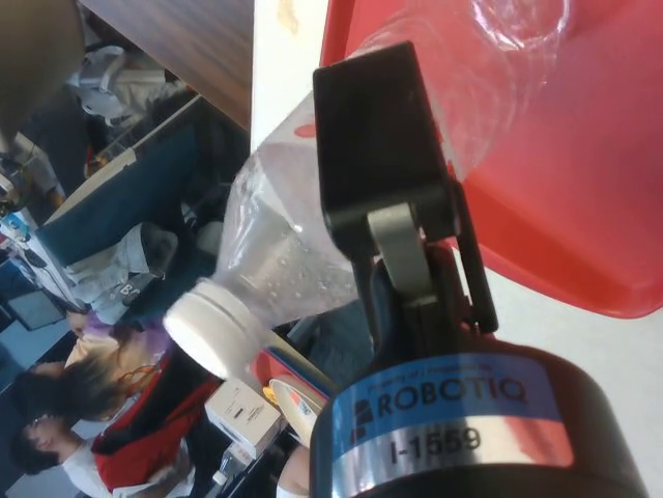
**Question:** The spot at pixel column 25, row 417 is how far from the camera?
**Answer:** about 2.728 m

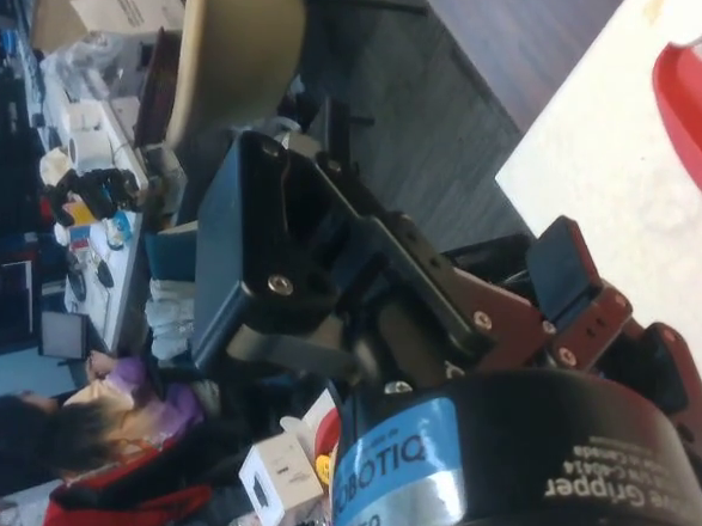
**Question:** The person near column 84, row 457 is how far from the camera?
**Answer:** about 2.719 m

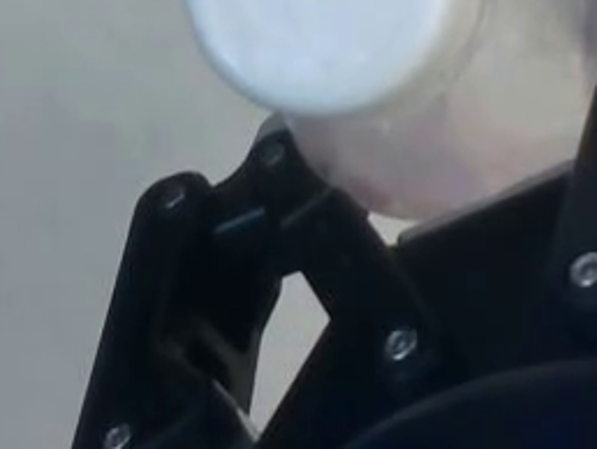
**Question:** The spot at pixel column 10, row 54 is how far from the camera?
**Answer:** about 0.549 m

